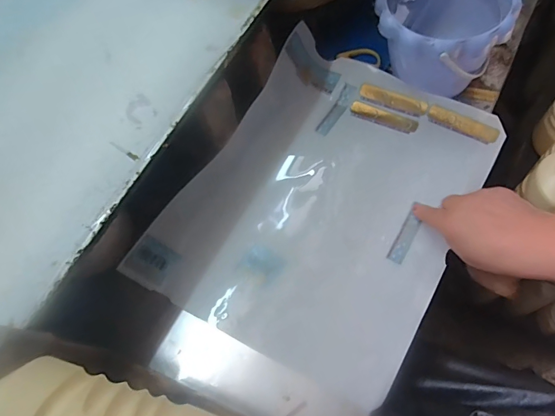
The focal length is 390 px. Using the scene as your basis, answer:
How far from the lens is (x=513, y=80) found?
3.820 ft

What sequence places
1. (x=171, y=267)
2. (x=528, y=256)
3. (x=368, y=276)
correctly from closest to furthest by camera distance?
(x=528, y=256), (x=368, y=276), (x=171, y=267)

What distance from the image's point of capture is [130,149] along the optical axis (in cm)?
40.8

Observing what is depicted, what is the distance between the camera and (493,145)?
1.557 feet

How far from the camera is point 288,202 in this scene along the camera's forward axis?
0.488m

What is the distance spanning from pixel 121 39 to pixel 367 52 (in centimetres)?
30.6

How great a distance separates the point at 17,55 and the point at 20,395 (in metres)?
0.383

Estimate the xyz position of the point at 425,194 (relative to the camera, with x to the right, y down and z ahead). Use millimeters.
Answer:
(183, -16, 464)

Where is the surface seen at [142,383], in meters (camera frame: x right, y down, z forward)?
(-0.136, 0.183, 0.405)

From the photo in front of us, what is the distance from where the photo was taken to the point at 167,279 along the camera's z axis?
47.2 cm

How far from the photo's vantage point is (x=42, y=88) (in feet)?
1.541

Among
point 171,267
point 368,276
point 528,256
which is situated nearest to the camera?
point 528,256

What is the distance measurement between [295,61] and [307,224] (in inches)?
9.27

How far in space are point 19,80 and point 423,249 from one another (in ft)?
1.572

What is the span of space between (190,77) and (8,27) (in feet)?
0.835

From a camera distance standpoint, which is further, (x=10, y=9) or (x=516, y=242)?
(x=10, y=9)

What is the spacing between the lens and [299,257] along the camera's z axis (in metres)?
0.450

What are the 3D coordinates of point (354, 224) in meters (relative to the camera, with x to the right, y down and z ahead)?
(0.093, 0.020, 0.454)

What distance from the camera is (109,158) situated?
0.411 m

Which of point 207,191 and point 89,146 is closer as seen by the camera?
point 89,146

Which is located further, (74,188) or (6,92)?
(6,92)

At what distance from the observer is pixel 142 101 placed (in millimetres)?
430

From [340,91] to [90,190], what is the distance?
0.335 meters
